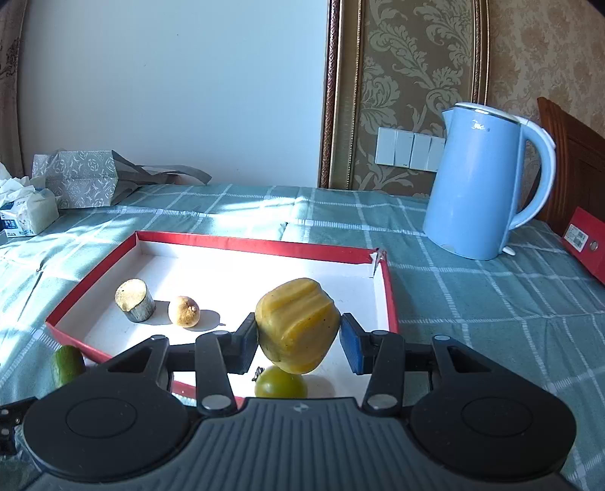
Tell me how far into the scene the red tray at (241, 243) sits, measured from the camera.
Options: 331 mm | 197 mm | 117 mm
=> 331 mm
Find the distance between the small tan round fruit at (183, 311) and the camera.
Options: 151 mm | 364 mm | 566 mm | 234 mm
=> 234 mm
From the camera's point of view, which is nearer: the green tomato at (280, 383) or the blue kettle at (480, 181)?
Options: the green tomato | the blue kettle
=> the green tomato
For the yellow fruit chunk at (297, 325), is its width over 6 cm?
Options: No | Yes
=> No
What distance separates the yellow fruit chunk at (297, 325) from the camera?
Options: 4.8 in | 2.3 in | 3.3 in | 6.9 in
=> 4.8 in
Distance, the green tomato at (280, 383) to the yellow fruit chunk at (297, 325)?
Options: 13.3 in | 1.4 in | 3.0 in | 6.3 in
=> 3.0 in
